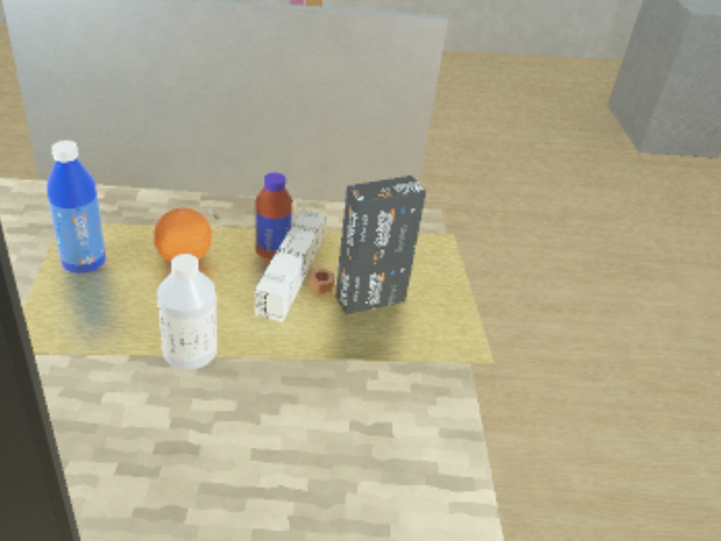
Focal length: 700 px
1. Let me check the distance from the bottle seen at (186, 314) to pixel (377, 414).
9.6 inches
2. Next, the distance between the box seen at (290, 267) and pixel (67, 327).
11.6 inches
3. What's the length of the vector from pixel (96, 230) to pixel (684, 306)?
85.3 inches
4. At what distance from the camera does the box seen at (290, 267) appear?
36.5 inches
